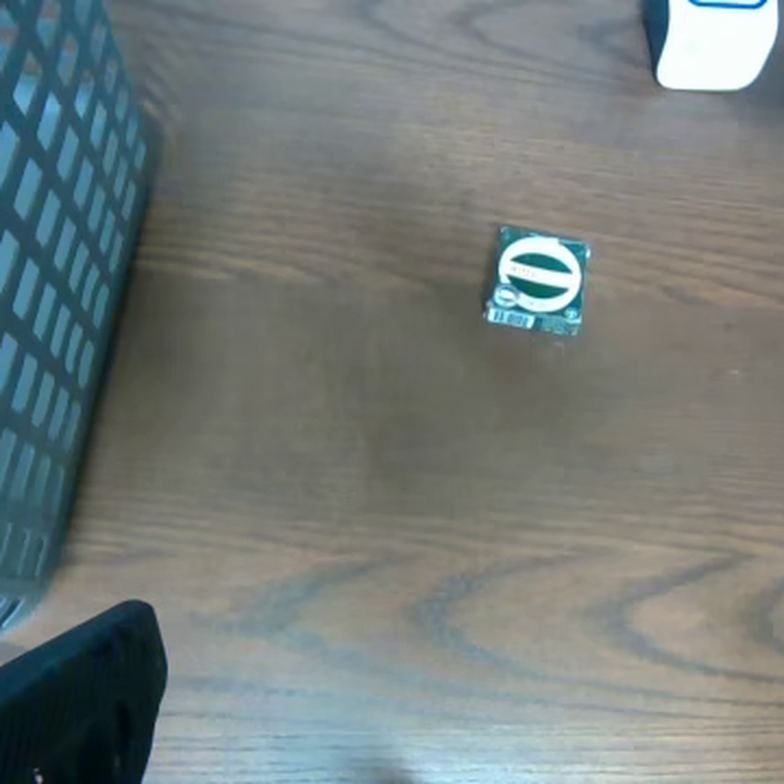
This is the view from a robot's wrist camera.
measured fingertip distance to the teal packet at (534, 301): 39.3 centimetres.
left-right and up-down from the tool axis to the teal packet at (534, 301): Right by 2.4 centimetres, then down by 8.3 centimetres.
